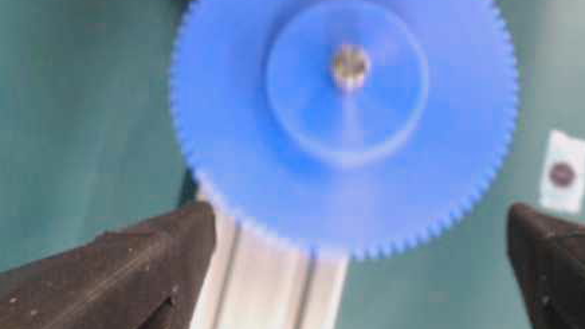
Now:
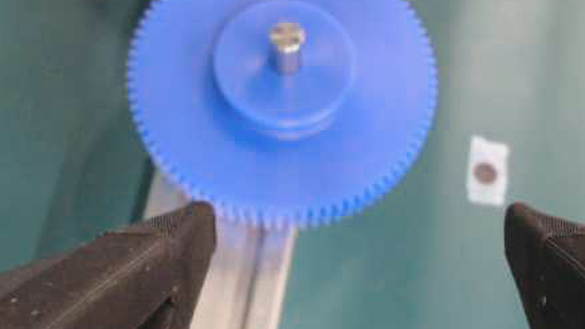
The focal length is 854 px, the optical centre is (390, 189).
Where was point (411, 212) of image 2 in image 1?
[477, 218]
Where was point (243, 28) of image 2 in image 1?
[301, 36]
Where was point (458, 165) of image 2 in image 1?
[532, 164]
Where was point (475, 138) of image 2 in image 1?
[554, 134]
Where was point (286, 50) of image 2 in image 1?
[349, 81]
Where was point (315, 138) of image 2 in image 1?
[377, 165]
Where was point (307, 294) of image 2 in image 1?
[361, 305]
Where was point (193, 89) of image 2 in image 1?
[244, 101]
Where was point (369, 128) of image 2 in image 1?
[437, 154]
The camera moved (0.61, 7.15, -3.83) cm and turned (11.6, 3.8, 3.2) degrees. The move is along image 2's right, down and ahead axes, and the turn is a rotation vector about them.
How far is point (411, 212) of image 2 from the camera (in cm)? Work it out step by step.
Same point in image 1: (477, 218)
Lens distortion: small
With the camera's turn undone = (477, 218) rotated by (-11.6, -3.8, -3.2) degrees = (428, 391)
Disparity in y = 391 - 212 = 179 px
Pixels from centre = 391 - 189 = 202 px
Depth = (focal length × move down - pixels from centre × move ahead) / disparity = (854 × 7.15 - 202 × (-3.83)) / 179 = (6106.1 - (-773.66)) / 179 = 6879.76 / 179 = 38.4 cm
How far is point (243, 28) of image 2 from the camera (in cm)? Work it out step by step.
Same point in image 1: (301, 36)
Lens distortion: small
With the camera's turn undone = (301, 36) rotated by (-11.6, -3.8, -3.2) degrees = (241, 217)
Disparity in y = 217 - 28 = 189 px
Pixels from centre = 217 - 189 = 28 px
Depth = (focal length × move down - pixels from centre × move ahead) / disparity = (854 × 7.15 - 28 × (-3.83)) / 189 = (6106.1 - (-107.24)) / 189 = 6213.34 / 189 = 32.9 cm
